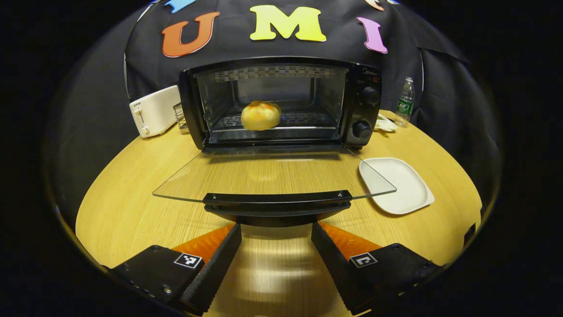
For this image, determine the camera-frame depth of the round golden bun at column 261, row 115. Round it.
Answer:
Its depth is about 22 cm.
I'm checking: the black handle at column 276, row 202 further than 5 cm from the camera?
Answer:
yes
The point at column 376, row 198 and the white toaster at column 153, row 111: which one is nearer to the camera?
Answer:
The closer one is the point at column 376, row 198.
